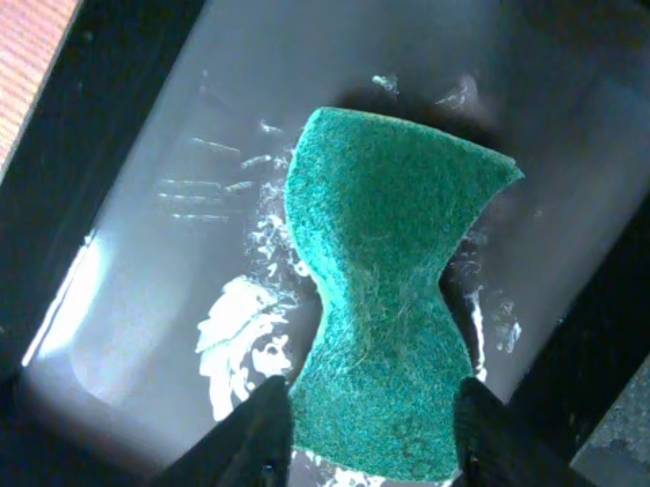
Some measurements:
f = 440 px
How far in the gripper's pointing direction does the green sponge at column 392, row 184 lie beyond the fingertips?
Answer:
0.052 metres.
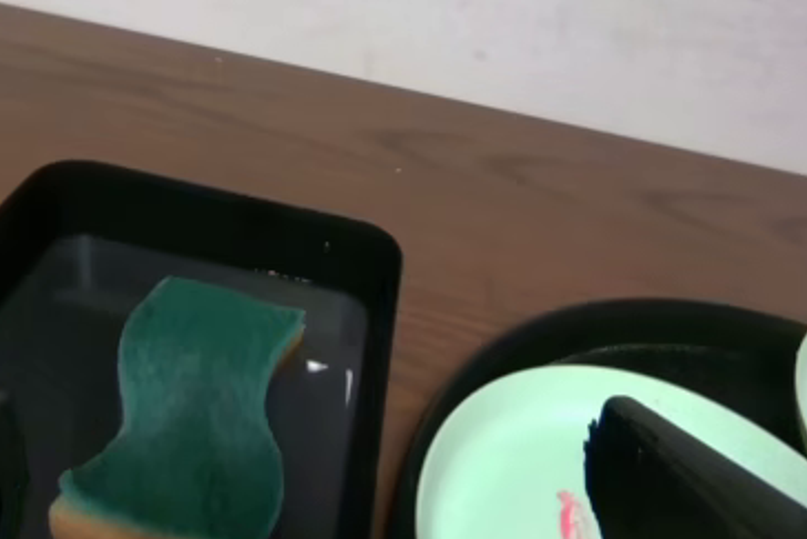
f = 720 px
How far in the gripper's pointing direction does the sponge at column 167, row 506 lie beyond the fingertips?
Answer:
0.089 metres.
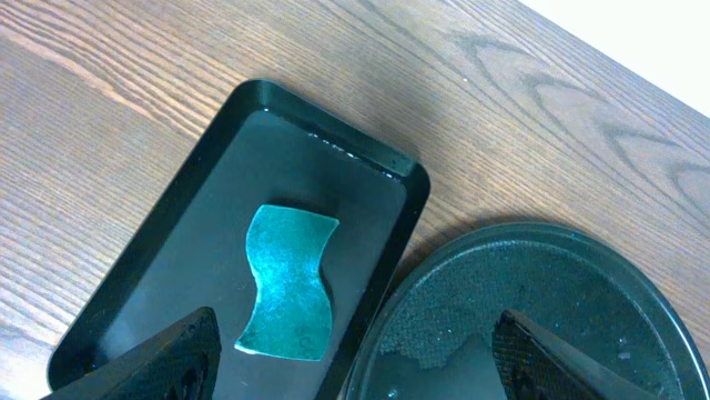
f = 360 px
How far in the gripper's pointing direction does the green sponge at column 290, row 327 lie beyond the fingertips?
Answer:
0.133 metres.
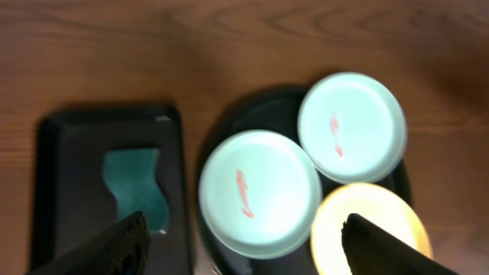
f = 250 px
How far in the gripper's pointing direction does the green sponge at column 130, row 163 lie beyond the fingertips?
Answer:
0.218 metres.
